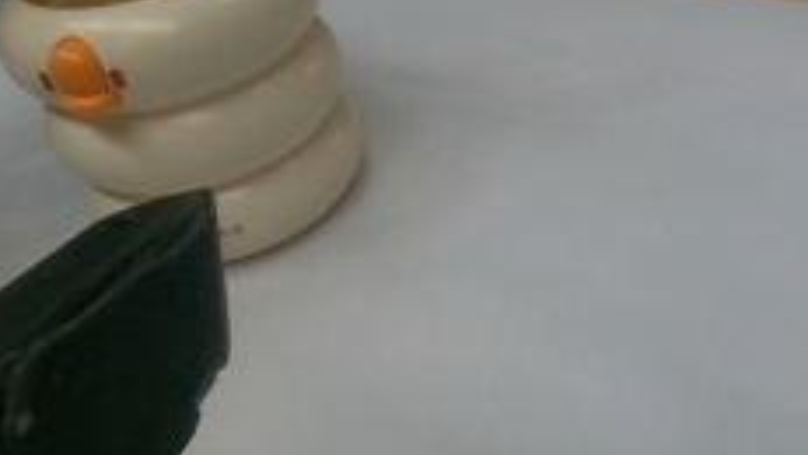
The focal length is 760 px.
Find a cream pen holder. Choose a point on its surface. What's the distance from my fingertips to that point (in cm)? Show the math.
Where the fingertips would meet: at (576, 236), depth ≈ 11.2 cm
Cream pen holder: at (187, 78), depth ≈ 22.3 cm
Forward = object depth - fingertip depth = 22.3 - 11.2 = 11.1 cm
Right of the fingertips ≈ -10.5 cm
Down from the fingertips ≈ -3.8 cm
Total distance = √(forward² + right² + down²) = √(11.1² + (-10.5)² + (-3.8)²) = 15.7 cm
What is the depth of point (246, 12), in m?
0.228
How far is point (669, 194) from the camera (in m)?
0.276
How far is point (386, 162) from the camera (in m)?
0.310
